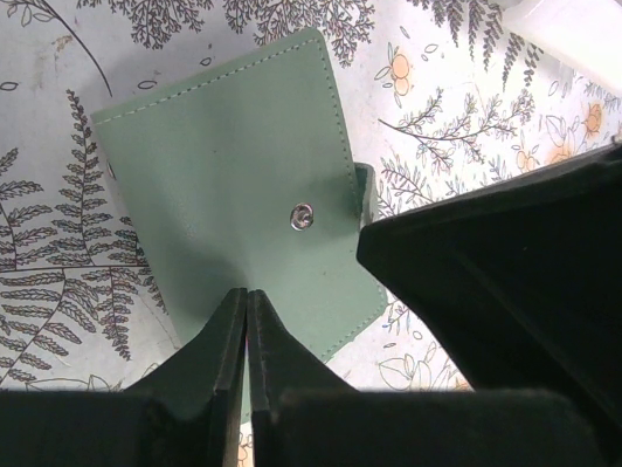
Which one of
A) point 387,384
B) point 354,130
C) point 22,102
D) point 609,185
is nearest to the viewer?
point 609,185

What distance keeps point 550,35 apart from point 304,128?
132 mm

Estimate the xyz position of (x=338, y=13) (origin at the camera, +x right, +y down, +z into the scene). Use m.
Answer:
(0.010, -0.081, 0.186)

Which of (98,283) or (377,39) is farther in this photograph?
(377,39)

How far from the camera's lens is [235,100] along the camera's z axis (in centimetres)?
13.8

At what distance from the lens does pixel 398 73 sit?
210mm

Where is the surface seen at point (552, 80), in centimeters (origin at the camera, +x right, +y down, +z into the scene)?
(13.2, -8.5, 29.3)

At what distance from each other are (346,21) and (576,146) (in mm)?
197

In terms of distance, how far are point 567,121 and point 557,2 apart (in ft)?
0.390

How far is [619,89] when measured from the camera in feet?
0.908

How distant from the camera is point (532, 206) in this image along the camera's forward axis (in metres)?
0.099

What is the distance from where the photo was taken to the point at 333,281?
175 mm

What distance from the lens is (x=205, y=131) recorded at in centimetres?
13.3

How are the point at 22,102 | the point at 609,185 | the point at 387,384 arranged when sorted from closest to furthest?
the point at 609,185, the point at 22,102, the point at 387,384

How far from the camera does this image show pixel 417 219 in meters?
0.122

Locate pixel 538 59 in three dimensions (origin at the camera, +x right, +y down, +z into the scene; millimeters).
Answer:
(120, -93, 281)

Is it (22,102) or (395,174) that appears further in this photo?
(395,174)

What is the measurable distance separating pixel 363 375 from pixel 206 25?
0.149m

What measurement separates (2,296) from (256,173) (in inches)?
2.99

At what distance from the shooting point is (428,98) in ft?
0.736

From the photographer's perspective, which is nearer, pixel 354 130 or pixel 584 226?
pixel 584 226

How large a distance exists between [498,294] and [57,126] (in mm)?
114

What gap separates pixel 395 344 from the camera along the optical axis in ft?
0.744
